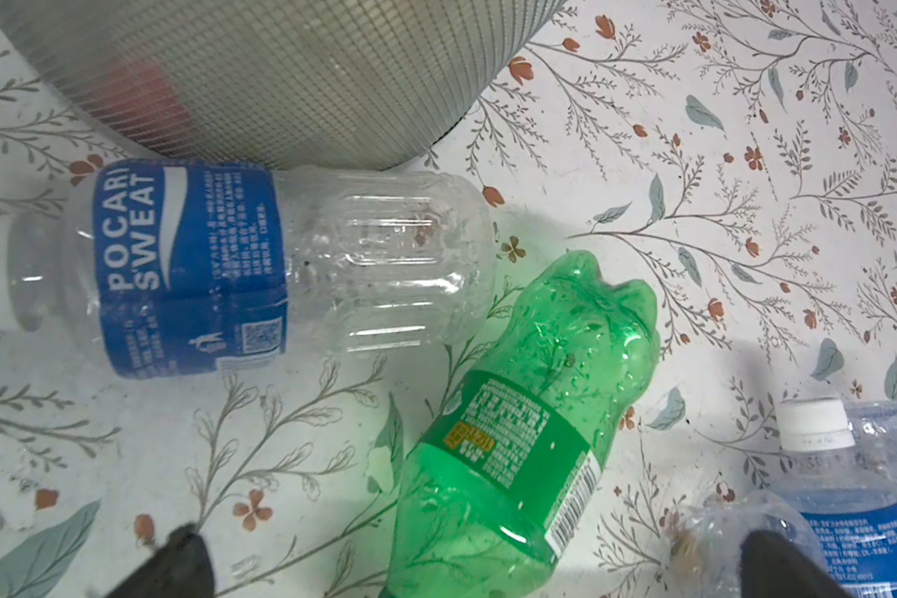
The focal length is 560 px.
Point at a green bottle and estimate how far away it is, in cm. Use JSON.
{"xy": [505, 465], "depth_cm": 17.6}
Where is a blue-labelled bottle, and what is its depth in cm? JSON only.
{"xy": [193, 267], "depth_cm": 15.1}
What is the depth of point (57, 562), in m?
0.170
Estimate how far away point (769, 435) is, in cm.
29.7
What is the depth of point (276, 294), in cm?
16.0
